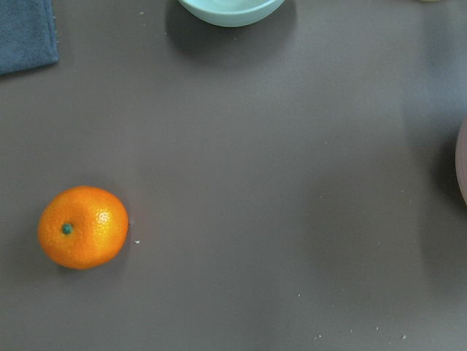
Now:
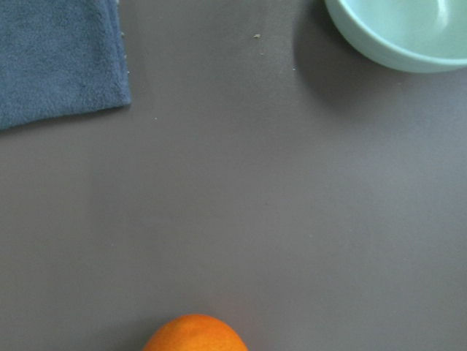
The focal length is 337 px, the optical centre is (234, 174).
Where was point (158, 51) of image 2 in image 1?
[77, 27]
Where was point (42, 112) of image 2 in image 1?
[1, 69]
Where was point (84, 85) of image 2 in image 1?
[27, 49]
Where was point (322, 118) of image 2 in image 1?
[183, 63]
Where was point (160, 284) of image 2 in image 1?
[76, 175]
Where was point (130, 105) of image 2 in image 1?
[58, 62]
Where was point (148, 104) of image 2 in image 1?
[70, 61]
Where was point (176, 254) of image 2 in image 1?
[86, 156]
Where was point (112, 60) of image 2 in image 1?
[44, 33]
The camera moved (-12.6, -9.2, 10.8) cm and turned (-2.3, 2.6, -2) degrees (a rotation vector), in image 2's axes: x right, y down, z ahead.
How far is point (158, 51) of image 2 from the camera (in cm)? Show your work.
Match in image 1: (77, 27)
Lens distortion: small
With the camera's turn undone = (77, 27) rotated by (2.3, -2.6, 2) degrees = (60, 1)
Parallax in x = 60 - 158 = -98 px
Pixels from centre = 60 - 234 = -174 px
Depth = (focal length * move right - pixels from centre * move ahead) / parallax = (337 * (-12.6) - (-174) * 10.8) / (-98) = (-4246.2 - (-1879.2)) / (-98) = -2367 / (-98) = 24.2 cm
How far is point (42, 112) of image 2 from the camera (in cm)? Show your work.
Match in image 1: (1, 69)
Lens distortion: small
With the camera's turn undone = (1, 69) rotated by (2.3, -2.6, 2) degrees = (-22, 41)
Parallax in y = 41 - 112 = -71 px
Pixels from centre = 41 - 174 = -133 px
Depth = (focal length * move down - pixels from centre * move ahead) / parallax = (337 * (-9.2) - (-133) * 10.8) / (-71) = (-3100.4 - (-1436.4)) / (-71) = -1664 / (-71) = 23.4 cm
